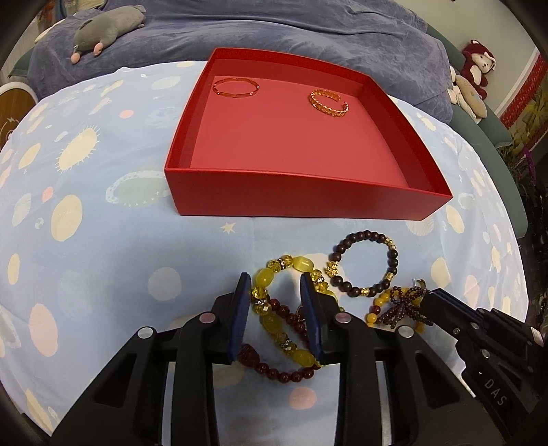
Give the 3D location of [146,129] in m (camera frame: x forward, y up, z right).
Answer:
(0.175, 0.098, -0.134)

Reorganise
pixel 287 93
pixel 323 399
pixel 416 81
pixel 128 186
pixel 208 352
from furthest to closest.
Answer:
pixel 416 81 → pixel 287 93 → pixel 128 186 → pixel 323 399 → pixel 208 352

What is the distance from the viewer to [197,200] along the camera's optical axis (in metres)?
0.126

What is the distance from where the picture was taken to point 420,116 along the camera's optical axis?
1.160ft

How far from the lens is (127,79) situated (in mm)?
219

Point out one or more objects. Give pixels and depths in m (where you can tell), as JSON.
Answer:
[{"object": "red box", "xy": [301, 191], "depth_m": 0.129}, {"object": "dark wood bead bracelet", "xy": [362, 263]}, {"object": "blue blanket", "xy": [274, 31]}, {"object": "thin gold bangle", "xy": [236, 87]}, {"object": "yellow bead bracelet", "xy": [274, 323]}, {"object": "grey plush", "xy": [106, 33]}]

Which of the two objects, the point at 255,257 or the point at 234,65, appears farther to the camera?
the point at 234,65

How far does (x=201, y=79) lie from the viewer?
0.512 ft

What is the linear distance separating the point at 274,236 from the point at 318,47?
2.735ft

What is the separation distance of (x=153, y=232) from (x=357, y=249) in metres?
0.155

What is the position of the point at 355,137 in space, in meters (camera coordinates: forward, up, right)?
(0.230, 0.104, 0.098)

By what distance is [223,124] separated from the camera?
0.194 metres

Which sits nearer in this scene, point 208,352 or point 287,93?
point 208,352

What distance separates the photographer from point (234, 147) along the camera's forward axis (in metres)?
0.181

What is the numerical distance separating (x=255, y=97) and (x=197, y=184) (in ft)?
0.585

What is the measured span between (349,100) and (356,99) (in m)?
0.021

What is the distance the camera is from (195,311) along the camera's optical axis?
0.381 feet

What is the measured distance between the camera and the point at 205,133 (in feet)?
0.599
